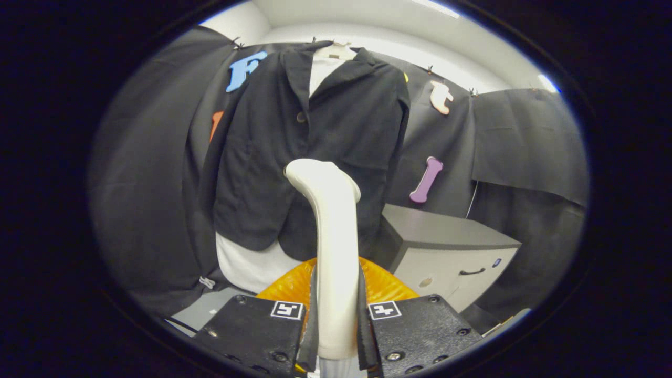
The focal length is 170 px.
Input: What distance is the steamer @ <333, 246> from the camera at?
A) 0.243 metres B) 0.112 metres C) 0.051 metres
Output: B
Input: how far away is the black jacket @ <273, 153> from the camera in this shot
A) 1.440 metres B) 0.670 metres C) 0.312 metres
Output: C
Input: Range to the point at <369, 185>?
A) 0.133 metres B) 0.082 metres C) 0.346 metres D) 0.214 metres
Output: C
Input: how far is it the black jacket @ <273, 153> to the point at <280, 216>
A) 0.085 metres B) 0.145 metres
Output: B
